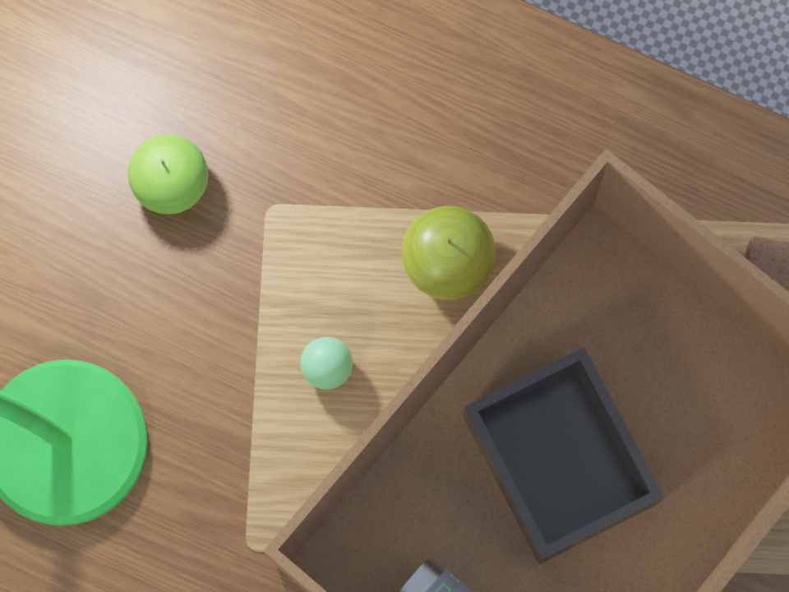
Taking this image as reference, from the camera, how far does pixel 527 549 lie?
4.863 feet

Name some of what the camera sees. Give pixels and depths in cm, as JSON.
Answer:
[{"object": "ball", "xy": [326, 363], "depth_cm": 147.9}]

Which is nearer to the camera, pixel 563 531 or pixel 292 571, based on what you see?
pixel 292 571

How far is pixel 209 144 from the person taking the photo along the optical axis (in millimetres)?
1561

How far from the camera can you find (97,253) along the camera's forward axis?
154.2cm

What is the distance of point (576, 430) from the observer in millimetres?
1499

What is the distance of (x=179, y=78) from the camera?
157.3 centimetres

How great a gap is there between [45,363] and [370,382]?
250 mm

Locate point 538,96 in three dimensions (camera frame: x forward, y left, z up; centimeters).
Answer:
(156.5, -11.5, 15.8)

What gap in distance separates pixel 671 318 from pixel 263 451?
331mm

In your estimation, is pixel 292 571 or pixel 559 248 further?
pixel 559 248

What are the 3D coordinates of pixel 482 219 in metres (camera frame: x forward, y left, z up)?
(1.502, -0.067, 0.058)

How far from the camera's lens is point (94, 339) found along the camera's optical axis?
5.011ft

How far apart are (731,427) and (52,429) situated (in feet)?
1.67

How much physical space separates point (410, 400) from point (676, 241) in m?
0.23

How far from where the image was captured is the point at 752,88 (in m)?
2.37

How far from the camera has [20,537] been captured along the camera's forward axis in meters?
1.49
